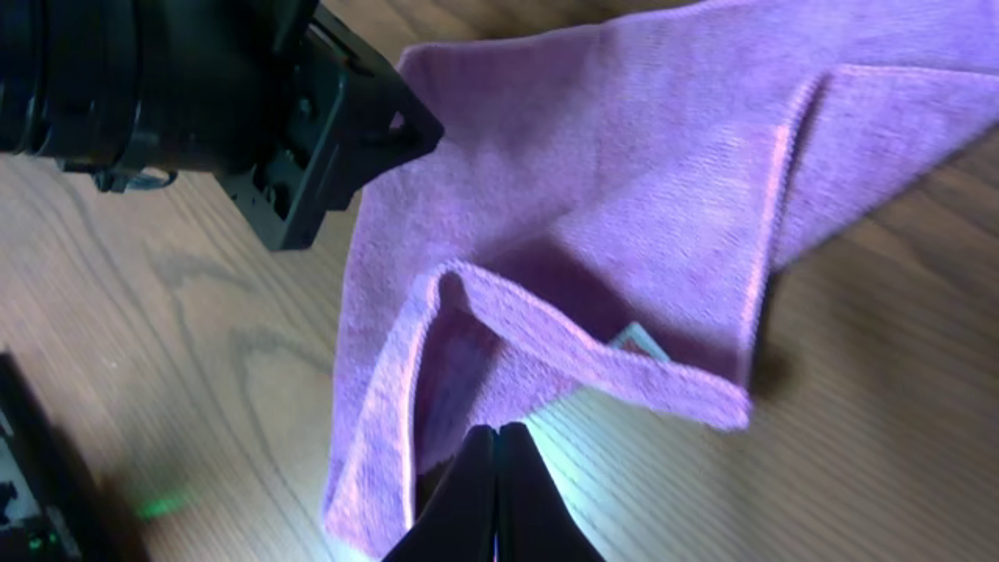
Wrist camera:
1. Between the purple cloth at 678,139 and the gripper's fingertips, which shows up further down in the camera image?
the gripper's fingertips
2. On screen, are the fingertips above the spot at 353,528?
yes
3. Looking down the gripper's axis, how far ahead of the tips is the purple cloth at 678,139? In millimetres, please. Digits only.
152
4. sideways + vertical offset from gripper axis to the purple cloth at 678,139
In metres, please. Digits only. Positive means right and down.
0.078, -0.035
